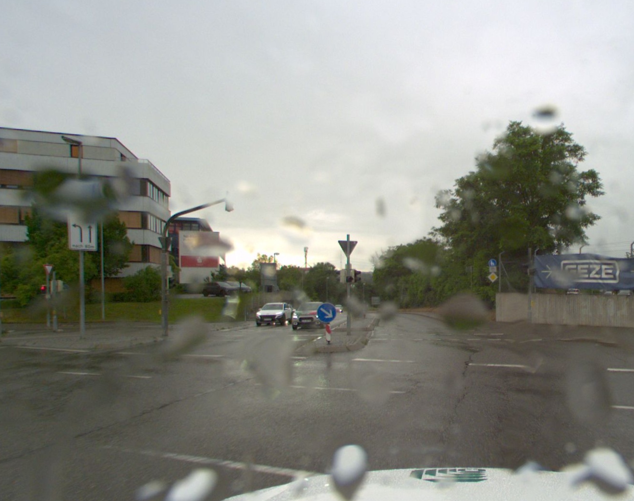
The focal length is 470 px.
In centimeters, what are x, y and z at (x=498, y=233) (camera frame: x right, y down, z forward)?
(1117, -115, 2722)

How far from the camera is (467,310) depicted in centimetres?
3427

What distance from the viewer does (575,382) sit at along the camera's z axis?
6.90m

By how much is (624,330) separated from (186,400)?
14.3m

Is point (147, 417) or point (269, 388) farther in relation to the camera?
point (269, 388)

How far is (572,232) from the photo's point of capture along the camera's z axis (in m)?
22.8

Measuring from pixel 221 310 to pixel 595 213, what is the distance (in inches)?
1340

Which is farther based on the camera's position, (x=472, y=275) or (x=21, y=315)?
(x=21, y=315)

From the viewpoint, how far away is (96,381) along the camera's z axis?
35.4 feet

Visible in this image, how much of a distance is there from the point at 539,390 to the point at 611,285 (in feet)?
42.5

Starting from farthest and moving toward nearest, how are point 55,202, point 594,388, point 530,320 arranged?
point 55,202 > point 530,320 > point 594,388

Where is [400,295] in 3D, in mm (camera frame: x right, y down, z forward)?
(13506, 6942, 73052)

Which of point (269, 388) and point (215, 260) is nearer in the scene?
point (269, 388)

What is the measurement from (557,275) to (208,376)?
1554 cm

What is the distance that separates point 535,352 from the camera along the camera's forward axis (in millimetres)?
10850

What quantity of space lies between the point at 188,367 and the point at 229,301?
36894 mm

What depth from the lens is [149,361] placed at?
45.3 ft

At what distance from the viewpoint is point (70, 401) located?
8655 millimetres

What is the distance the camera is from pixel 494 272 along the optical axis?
76.1 ft

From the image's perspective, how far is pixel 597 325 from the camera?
1672 cm

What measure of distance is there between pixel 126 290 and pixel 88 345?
110 ft

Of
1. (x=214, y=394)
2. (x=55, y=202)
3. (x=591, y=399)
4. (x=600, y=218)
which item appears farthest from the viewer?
(x=55, y=202)

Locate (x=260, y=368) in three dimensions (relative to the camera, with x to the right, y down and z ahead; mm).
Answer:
(-1163, 2622, 10993)
